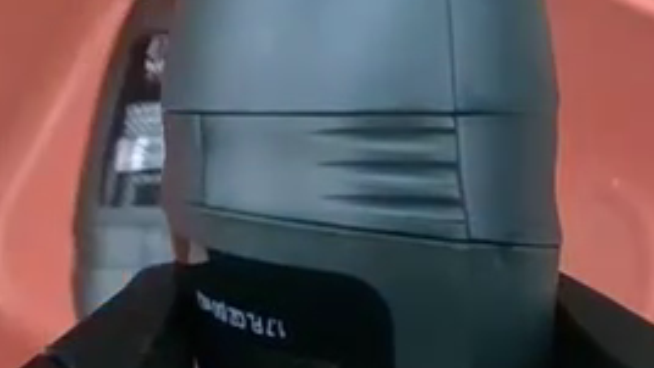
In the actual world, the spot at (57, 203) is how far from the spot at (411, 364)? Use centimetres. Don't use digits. seventeen centimetres
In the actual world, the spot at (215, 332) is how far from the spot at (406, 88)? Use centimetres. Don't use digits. three centimetres
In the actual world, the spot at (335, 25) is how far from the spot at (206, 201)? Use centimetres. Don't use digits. two centimetres
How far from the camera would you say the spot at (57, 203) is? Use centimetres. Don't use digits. twenty-three centimetres
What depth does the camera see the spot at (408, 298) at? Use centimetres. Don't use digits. eight centimetres
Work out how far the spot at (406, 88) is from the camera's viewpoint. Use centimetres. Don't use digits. eight centimetres
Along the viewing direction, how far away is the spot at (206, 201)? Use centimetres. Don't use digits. eight centimetres
